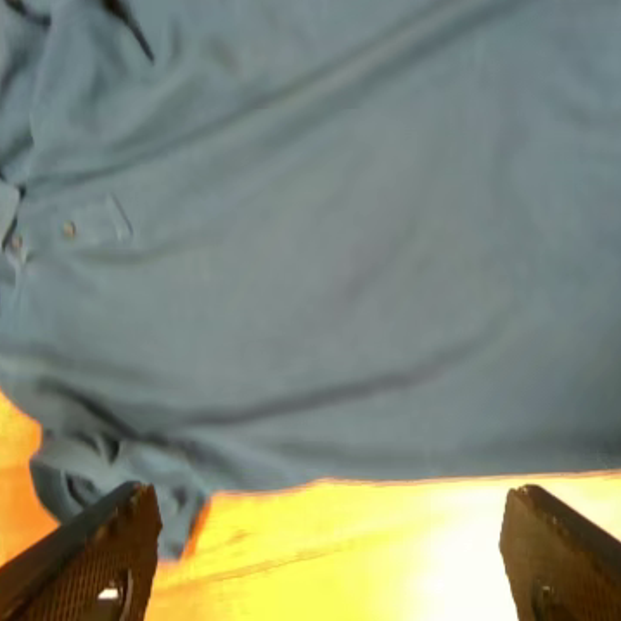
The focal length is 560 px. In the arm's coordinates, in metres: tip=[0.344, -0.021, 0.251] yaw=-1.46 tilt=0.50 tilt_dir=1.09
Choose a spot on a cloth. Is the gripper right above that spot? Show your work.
Cloth: pixel (390, 239)
Where the gripper would land: (516, 305)
Error right in the picture ≈ -0.079 m
Error up in the picture ≈ 0.037 m
Picture right, in the arm's axes = (cos(yaw), sin(yaw)) = (cos(-1.46), sin(-1.46)) = (0.111, -0.994)
Picture up, in the arm's axes = (-sin(yaw), cos(yaw)) = (0.994, 0.111)
Move = error right × picture right + error up × picture up = -0.079 × (0.111, -0.994) + 0.037 × (0.994, 0.111) = (0.028, 0.083) m
Goal = tip + move = (0.344, -0.021) + (0.028, 0.083) = (0.372, 0.062) m
Distance to move = √(0.028² + 0.083²) = 0.088 m
Lined up (within 0.02 m)? 0.088 ≥ 0.02, so no
